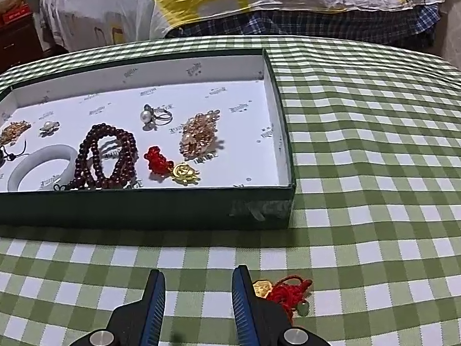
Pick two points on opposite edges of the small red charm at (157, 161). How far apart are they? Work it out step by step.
True span ≈ 2.2 cm
Opposite edges: (147, 151), (169, 173)
Span in the image = √((169 - 147)² + (173 - 151)²) = 31 px
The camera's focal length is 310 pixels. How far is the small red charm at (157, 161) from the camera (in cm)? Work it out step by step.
Depth = focal length × true span / span in the image = 310 × 2.2 / 31 = 22.0 cm
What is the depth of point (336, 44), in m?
0.443
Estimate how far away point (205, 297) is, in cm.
15.7
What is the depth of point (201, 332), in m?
0.143
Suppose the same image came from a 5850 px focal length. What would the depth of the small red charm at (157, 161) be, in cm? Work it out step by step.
Depth = focal length × true span / span in the image = 5850 × 2.2 / 31 = 415.2 cm
